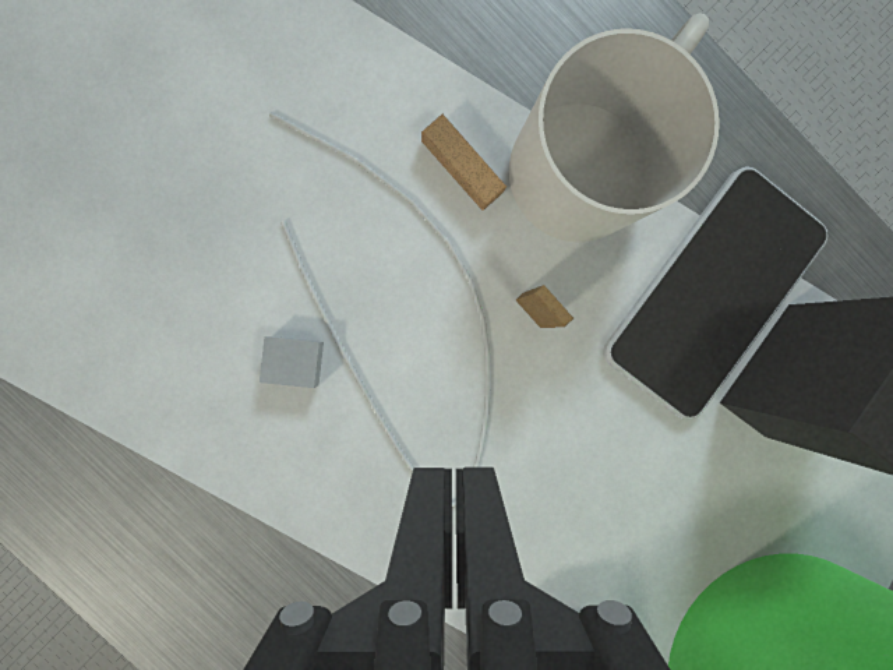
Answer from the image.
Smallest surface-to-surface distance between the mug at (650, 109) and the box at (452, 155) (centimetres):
0.6
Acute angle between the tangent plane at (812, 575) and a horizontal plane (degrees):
87
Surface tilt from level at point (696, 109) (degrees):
90
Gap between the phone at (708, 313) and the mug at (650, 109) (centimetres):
3.3
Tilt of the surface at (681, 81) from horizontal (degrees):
90
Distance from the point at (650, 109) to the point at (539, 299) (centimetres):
12.5
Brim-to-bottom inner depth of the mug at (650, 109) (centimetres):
7.3
